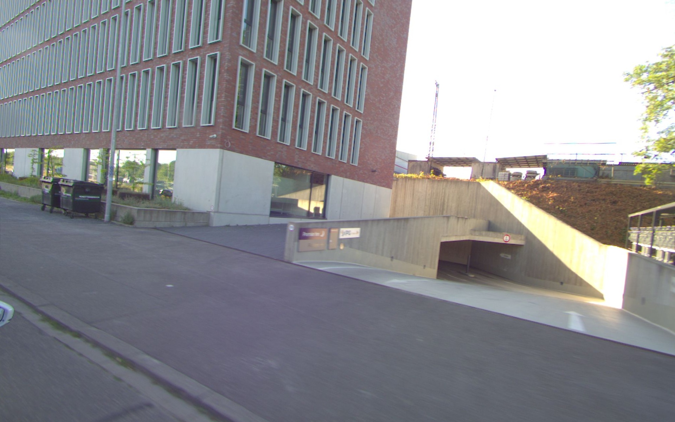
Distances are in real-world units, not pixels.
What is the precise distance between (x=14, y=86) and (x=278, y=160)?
29.0m

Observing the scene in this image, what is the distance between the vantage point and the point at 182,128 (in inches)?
624

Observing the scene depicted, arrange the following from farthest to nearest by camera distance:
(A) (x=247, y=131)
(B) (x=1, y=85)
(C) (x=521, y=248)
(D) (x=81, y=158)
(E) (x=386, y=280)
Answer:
(B) (x=1, y=85) > (C) (x=521, y=248) > (D) (x=81, y=158) > (A) (x=247, y=131) > (E) (x=386, y=280)

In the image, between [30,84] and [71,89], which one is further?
[30,84]

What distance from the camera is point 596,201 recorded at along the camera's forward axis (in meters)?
28.9

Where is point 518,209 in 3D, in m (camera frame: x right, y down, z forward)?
(13.68, -0.83, 26.48)

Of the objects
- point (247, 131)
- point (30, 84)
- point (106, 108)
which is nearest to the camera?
point (247, 131)

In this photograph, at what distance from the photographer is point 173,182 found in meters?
16.1

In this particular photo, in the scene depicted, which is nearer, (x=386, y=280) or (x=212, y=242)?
(x=386, y=280)

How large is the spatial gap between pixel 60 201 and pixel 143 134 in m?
5.72

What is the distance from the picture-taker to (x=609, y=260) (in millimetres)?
18963

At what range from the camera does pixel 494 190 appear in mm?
29570

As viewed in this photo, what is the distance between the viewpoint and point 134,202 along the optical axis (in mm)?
13759

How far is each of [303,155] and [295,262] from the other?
10.7 metres

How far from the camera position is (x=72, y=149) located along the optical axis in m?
22.8

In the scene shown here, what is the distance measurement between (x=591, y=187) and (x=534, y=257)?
1139 centimetres

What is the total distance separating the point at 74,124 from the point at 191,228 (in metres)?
16.2

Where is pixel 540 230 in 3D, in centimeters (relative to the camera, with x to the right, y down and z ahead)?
(1401, 65, 2412)

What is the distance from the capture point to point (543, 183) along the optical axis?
106 feet

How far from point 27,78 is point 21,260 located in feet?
105

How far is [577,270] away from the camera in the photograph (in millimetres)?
20968

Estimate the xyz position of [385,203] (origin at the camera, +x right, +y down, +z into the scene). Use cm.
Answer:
(371, -131, 2754)

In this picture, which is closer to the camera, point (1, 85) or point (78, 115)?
point (78, 115)
